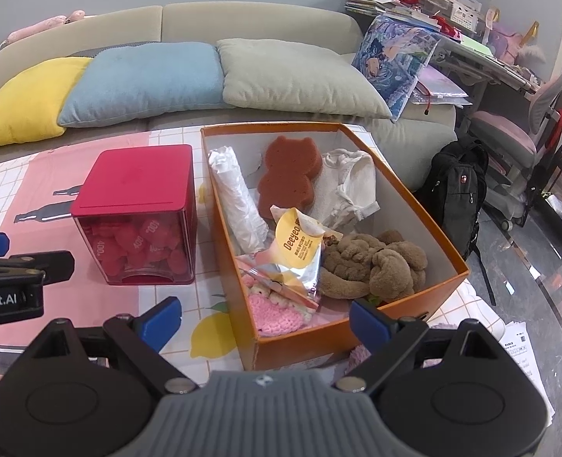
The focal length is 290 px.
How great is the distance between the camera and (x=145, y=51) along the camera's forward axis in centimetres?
65.5

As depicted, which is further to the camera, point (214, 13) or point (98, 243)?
point (214, 13)

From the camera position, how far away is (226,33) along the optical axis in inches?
41.61

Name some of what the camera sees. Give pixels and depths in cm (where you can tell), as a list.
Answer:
- rolled white bag (236, 200): 28.3 cm
- brown plush (372, 266)
- chair (512, 138)
- brown bear-shaped sponge (287, 177): 37.5 cm
- orange box (349, 340)
- white cloth (352, 184): 34.9 cm

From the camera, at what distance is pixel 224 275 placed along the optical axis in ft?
0.930

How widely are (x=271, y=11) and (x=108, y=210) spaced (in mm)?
1295

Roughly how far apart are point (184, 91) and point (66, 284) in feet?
1.613

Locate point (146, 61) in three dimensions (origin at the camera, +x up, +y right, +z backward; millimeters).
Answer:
(436, -343, -610)

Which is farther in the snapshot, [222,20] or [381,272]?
[222,20]

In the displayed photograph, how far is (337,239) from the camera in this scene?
1.078ft

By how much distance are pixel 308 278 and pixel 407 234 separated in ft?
0.454

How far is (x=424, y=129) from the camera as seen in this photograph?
85.1 centimetres

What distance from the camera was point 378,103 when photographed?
0.705 m

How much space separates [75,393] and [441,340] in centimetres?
9.8

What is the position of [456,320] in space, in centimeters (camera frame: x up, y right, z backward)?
(-11.9, 23.4, -32.2)

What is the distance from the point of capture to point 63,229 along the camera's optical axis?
352 millimetres

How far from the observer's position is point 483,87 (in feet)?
4.973
